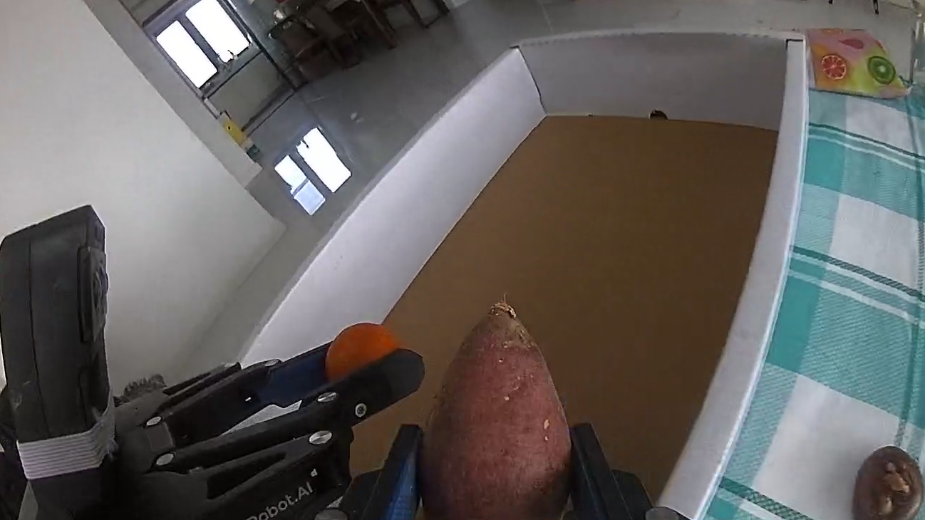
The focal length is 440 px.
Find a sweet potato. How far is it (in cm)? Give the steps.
Location: (496, 439)
Edge pixels: (420, 463), (568, 471)
Apparent size = √((568 - 420)² + (471 - 463)²) = 148 px
Actual size ≈ 3.7 cm
Distance from the camera = focal length × actual size / apparent size = 440 × 3.7 / 148 = 11.0 cm
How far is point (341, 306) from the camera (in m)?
0.332
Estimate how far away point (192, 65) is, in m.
3.309
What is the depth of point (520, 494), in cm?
9.8
